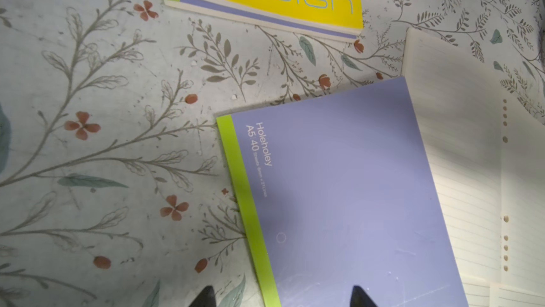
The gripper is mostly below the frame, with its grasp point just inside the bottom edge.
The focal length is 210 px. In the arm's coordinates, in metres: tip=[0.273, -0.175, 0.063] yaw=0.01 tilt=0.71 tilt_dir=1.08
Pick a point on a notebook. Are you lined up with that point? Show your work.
Notebook: at (347, 200)
Where the gripper would land if lowered straight down: (254, 269)
Gap right in the image ≈ 0.070 m
Gap up in the image ≈ 0.042 m
Image right, in the arm's axes = (cos(yaw), sin(yaw)) = (cos(0.01), sin(0.01)) = (1.000, 0.010)
Image up, in the arm's axes = (-sin(yaw), cos(yaw)) = (-0.010, 1.000)
Move = gap right × image right + gap up × image up = 0.070 × (1.000, 0.010) + 0.042 × (-0.010, 1.000) = (0.070, 0.043) m
Target = tip + move = (0.273, -0.175) + (0.070, 0.043) = (0.343, -0.132) m
Distance to move = √(0.070² + 0.043²) = 0.082 m
Lined up (within 0.02 m)? 0.082 ≥ 0.02, so no
